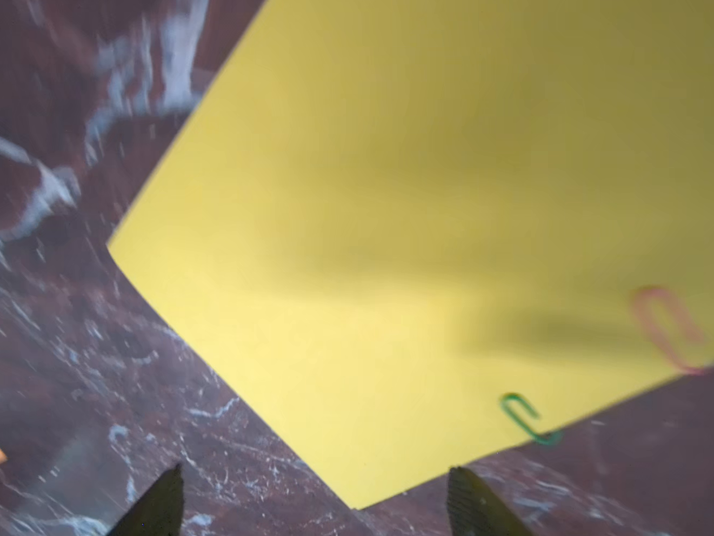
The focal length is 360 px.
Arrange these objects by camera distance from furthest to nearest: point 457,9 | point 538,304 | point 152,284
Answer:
point 152,284, point 538,304, point 457,9

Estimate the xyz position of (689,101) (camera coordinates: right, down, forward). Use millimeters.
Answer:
(76, -36, 96)

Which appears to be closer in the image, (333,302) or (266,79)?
(266,79)

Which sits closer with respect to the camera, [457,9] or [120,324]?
[457,9]

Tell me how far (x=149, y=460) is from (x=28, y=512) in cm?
14.1

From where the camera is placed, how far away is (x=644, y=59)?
3.71 inches

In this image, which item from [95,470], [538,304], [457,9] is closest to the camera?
[457,9]

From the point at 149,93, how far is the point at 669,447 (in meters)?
0.197

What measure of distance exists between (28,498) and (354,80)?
314 mm

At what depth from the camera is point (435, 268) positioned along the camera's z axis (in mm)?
118

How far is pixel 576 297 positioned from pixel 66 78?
0.177 m

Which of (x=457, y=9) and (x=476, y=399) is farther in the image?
(x=476, y=399)

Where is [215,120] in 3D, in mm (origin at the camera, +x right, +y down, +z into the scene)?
(-46, -44, 113)

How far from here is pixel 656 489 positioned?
132mm

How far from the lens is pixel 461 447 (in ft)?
0.458

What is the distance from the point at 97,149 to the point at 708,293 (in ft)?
0.635

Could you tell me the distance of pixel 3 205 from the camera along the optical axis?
0.455 feet

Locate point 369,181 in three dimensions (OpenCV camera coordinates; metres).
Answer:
(0.003, -0.024, 0.112)

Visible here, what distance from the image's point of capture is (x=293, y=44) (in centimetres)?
10.3

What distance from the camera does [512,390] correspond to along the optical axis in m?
0.128

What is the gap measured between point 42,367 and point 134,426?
2.22 inches

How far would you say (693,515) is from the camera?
0.133m

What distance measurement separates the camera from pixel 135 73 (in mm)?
112
